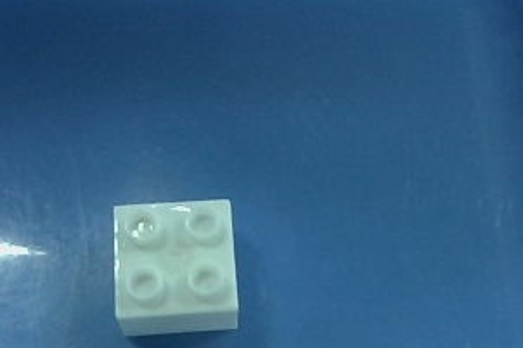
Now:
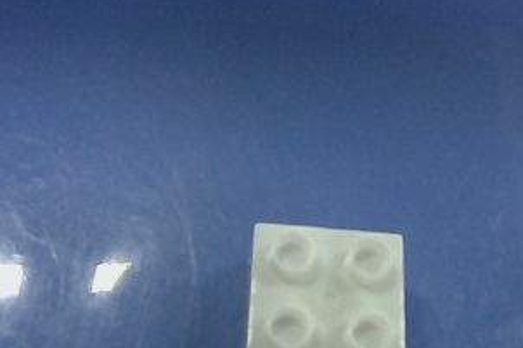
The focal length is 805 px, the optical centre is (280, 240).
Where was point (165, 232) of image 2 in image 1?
[61, 198]
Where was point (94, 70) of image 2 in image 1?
[3, 68]
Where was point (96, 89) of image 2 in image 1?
[5, 84]
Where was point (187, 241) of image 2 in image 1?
[79, 204]
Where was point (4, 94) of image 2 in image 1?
out of view
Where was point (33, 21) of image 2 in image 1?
out of view
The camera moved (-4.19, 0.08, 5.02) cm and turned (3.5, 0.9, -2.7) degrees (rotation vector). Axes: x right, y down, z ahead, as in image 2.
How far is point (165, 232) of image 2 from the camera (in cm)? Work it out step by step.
Same point in image 1: (61, 198)
Lens distortion: small
Without the rotation = (61, 198) rotated by (-3.5, -0.9, 2.7) degrees = (49, 237)
Parallax in x = 49 - 165 = -116 px
Pixels from centre = 49 - 280 = -231 px
Depth = (focal length × move right - pixels from centre × move ahead) / parallax = (805 × (-4.19) - (-231) × 5.02) / (-116) = (-3372.95 - (-1159.62)) / (-116) = -2213.33 / (-116) = 19.1 cm
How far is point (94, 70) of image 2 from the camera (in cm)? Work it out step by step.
Same point in image 1: (3, 68)
Lens distortion: small
Without the rotation = (3, 68) rotated by (-3.5, -0.9, 2.7) degrees = (-1, 105)
Parallax in x = -1 - 94 = -95 px
Pixels from centre = -1 - 280 = -281 px
Depth = (focal length × move right - pixels from centre × move ahead) / parallax = (805 × (-4.19) - (-281) × 5.02) / (-95) = (-3372.95 - (-1410.62)) / (-95) = -1962.33 / (-95) = 20.7 cm
